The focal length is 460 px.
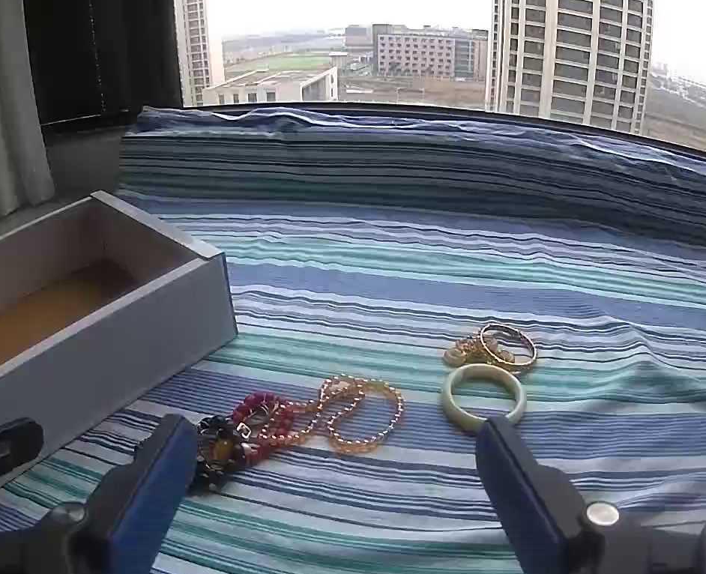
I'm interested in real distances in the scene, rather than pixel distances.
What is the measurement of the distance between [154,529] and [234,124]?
2.652 feet

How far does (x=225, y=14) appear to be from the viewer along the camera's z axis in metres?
0.822

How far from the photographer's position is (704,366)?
414 mm

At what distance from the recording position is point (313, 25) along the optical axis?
81.3 centimetres

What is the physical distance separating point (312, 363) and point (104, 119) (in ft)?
2.839

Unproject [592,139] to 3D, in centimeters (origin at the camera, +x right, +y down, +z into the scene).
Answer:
(43.0, -26.3, 71.6)

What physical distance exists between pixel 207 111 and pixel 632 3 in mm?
882

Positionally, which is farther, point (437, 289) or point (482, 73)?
point (482, 73)

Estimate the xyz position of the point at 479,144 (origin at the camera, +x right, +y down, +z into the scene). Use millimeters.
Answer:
(206, -232, 706)

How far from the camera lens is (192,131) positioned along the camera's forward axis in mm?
787

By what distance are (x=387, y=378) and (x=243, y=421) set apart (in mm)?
139

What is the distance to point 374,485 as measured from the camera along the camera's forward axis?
329mm

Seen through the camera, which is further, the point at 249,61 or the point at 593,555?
the point at 249,61

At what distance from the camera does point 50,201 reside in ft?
2.820

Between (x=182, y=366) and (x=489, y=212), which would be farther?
(x=489, y=212)

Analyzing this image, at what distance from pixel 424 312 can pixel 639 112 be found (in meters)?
0.676

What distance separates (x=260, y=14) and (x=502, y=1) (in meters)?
0.484

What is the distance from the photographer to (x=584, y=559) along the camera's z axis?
0.068 meters

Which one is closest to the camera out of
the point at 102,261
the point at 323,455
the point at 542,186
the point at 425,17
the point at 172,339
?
the point at 323,455

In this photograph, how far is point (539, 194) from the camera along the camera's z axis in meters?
0.713

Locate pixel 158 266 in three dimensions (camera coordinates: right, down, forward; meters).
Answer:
(-0.224, -0.024, 0.500)

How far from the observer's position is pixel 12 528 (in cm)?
25.5

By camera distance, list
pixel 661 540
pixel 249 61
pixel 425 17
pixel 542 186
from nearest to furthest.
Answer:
1. pixel 661 540
2. pixel 542 186
3. pixel 425 17
4. pixel 249 61
